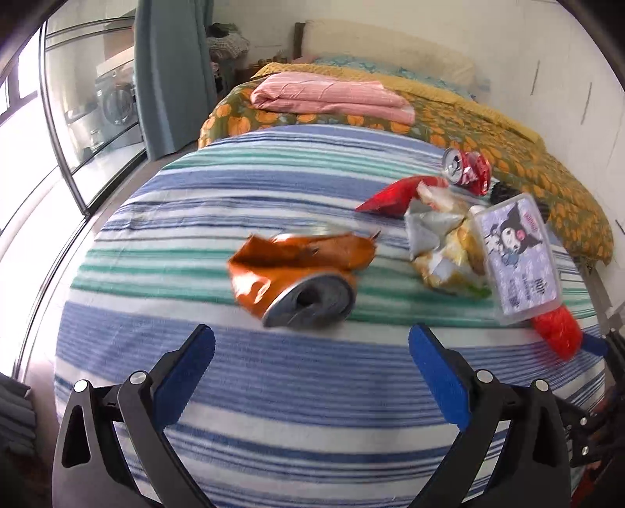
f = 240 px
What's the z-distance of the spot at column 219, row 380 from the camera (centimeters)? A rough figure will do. Roughly 12 centimeters from the viewpoint.
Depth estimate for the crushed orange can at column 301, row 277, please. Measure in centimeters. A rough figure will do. Its depth is about 11 centimeters.
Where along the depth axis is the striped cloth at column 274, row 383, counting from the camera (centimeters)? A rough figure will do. I'd say 12 centimeters.
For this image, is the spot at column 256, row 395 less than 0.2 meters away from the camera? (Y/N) Y
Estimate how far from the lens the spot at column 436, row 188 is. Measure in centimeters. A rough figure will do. Its depth is about 19 centimeters.
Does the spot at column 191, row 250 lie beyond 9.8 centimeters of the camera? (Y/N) Y
